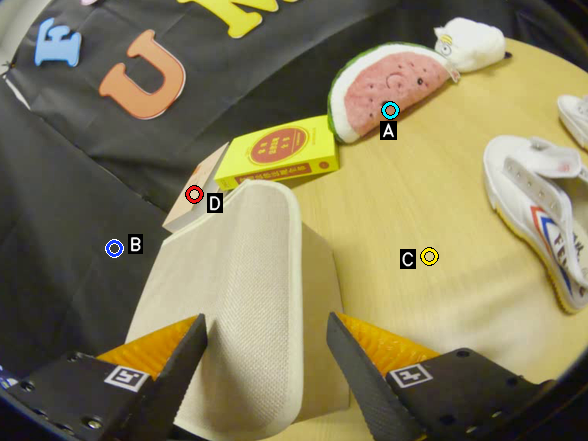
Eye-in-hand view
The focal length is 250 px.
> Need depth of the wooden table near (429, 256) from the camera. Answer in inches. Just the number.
9.9
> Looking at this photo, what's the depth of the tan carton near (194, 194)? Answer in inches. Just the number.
21.7
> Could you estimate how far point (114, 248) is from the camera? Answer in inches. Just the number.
28.9
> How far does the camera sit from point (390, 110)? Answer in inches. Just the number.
15.8
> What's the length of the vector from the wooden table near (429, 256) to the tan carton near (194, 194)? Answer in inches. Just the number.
19.8
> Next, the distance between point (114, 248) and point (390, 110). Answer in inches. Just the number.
38.1
